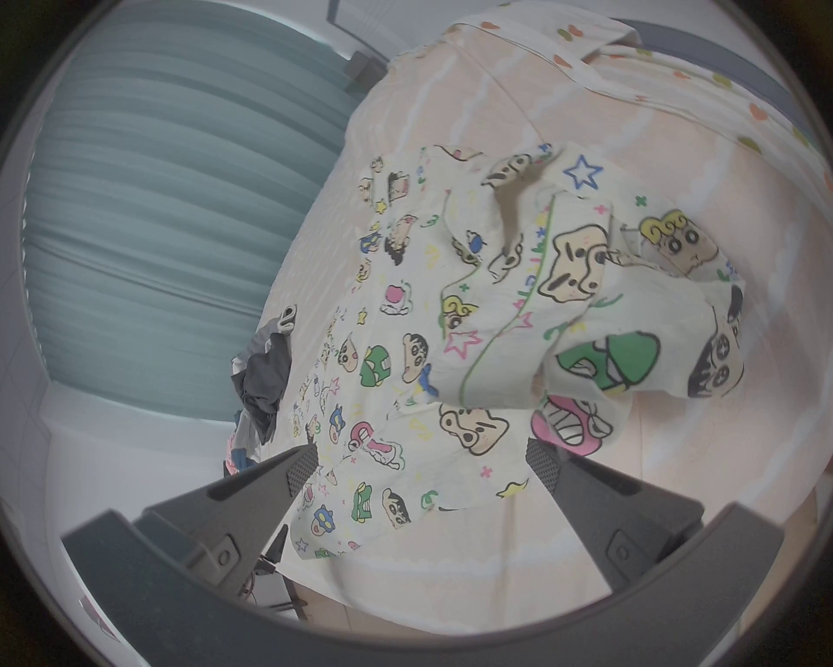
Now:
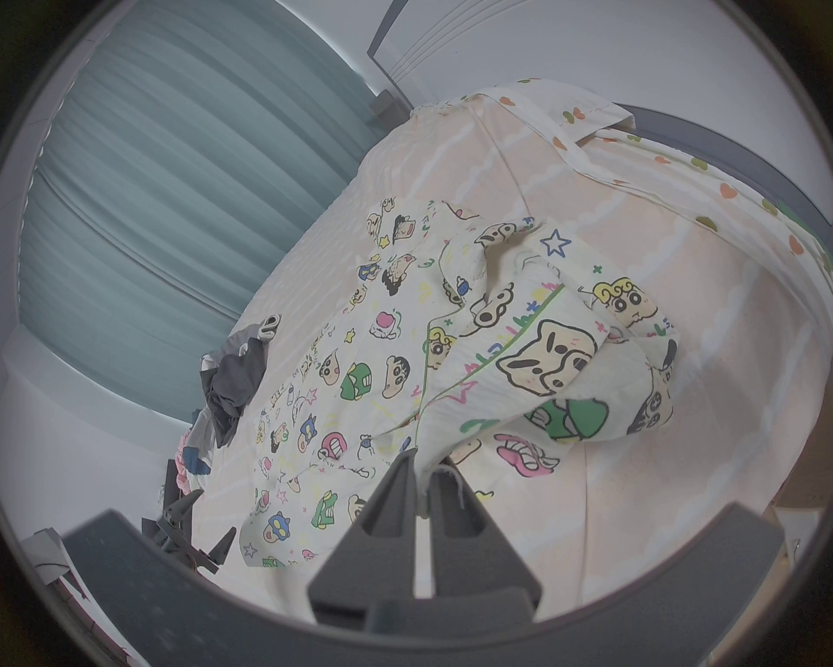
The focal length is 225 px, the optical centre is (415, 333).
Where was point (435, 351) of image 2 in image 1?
[452, 325]
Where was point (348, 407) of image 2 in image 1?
[370, 394]
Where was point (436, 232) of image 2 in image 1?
[434, 182]
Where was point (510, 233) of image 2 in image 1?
[524, 167]
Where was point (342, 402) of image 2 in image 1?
[363, 389]
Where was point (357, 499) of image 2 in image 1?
[390, 493]
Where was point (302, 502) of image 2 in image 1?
[341, 495]
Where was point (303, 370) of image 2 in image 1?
[323, 359]
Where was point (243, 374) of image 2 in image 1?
[270, 371]
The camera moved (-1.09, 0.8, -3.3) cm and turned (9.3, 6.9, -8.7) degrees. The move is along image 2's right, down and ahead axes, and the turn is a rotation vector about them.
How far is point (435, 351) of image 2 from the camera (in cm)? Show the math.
In image 1: (452, 325)
Lens distortion: small
With the camera's turn undone = (452, 325) rotated by (-9.3, -6.9, 8.7) degrees = (423, 365)
Parallax in y = 365 - 351 = 14 px
Pixels from centre = 365 - 333 = 32 px
Depth = (focal length × move down - pixels from centre × move ahead) / parallax = (225 × 0.8 - 32 × (-3.3)) / 14 = (180 - (-105.6)) / 14 = 285.6 / 14 = 20.4 cm
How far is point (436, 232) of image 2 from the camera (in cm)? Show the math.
In image 1: (434, 182)
Lens distortion: too large to triangulate
Depth by eye ≈ 25.0 cm
